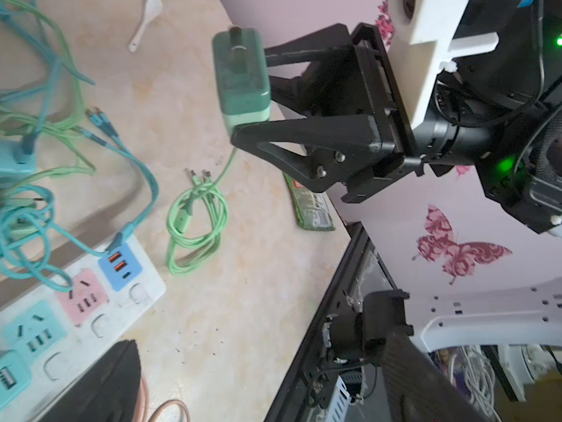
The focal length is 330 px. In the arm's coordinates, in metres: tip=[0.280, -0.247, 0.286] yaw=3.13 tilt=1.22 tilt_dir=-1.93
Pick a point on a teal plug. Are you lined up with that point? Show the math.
Teal plug: at (242, 81)
Where the gripper would land if lowered vertically: (24, 401)
Gap right in the image ~ -0.003 m
Gap up in the image ~ 0.115 m
Image right, in the arm's axes = (cos(yaw), sin(yaw)) = (cos(3.13), sin(3.13)) = (-1.000, 0.012)
Image up, in the arm's axes = (-sin(yaw), cos(yaw)) = (-0.012, -1.000)
Move = gap right * image right + gap up * image up = -0.003 * (-1.000, 0.012) + 0.115 * (-0.012, -1.000) = (0.002, -0.115) m
Target = tip + move = (0.280, -0.247) + (0.002, -0.115) = (0.282, -0.362) m
Distance to move = sqrt(0.002**2 + (-0.115)**2) = 0.115 m
Lined up (within 0.02 m)? 0.115 >= 0.02, so no
